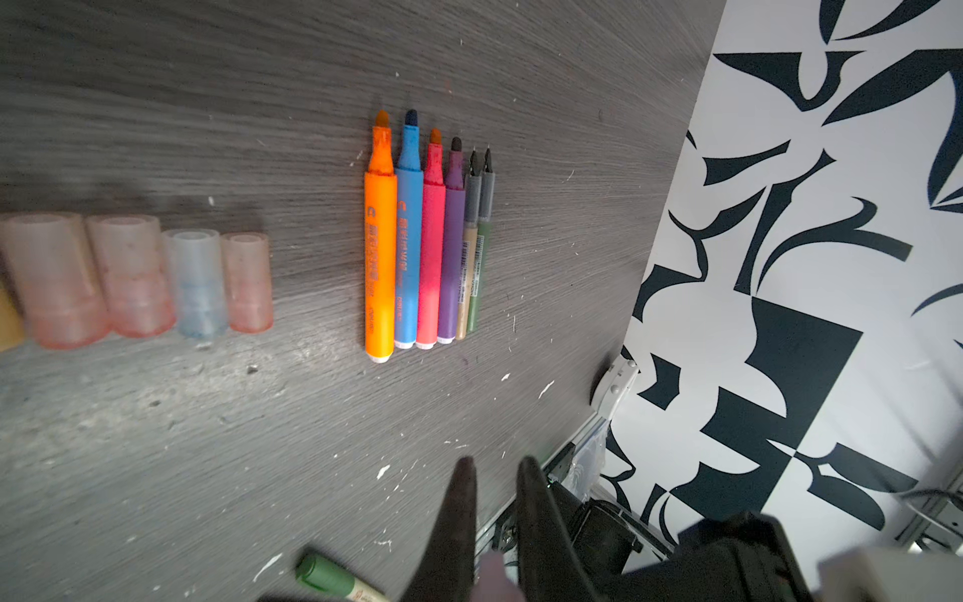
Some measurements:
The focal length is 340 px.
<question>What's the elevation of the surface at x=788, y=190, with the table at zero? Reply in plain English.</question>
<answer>It's 14.5 centimeters up.</answer>
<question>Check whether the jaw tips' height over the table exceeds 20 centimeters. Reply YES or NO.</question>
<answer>NO</answer>
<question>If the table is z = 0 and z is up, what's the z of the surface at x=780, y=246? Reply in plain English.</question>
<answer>Its height is 16.4 centimeters.</answer>
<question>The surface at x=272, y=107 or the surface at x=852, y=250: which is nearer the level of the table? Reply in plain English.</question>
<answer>The surface at x=272, y=107 is lower.</answer>
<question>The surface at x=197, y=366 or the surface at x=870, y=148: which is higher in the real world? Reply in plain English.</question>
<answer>It's the surface at x=870, y=148.</answer>
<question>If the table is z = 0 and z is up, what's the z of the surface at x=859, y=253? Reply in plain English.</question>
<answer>Its height is 25.0 centimeters.</answer>
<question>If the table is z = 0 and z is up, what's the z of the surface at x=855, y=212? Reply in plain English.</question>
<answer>It's 22.7 centimeters up.</answer>
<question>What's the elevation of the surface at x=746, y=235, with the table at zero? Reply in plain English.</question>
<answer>Its height is 11.7 centimeters.</answer>
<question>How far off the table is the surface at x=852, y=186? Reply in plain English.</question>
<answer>It's 21.1 centimeters up.</answer>
